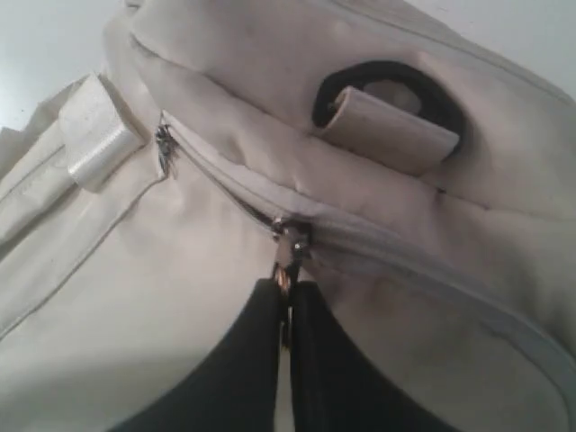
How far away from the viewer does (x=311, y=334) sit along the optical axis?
0.09 m

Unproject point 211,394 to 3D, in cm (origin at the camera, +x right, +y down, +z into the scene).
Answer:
(-1.1, 3.0, 6.7)

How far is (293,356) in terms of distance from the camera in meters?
0.10

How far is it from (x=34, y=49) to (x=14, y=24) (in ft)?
0.16

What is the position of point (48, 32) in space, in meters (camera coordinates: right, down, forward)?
(-0.233, -0.160, 0.435)

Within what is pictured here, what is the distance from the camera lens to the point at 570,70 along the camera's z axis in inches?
10.72

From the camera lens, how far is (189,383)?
0.07 m

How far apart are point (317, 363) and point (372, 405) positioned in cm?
1.4

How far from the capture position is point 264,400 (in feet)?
0.22

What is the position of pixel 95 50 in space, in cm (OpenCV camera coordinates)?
(-17.5, -13.3, 40.8)

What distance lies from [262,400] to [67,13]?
471 millimetres

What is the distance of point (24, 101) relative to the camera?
41.6 cm

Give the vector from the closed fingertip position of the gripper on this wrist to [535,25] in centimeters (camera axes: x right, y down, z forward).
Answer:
(15.9, -14.2, 16.6)

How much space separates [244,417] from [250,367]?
1.5cm

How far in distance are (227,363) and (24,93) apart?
43.5 centimetres

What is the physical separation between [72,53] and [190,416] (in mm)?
434

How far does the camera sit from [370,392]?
7.0 centimetres

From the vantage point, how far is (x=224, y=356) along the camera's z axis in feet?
0.26

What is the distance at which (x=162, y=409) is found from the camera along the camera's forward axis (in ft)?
0.21
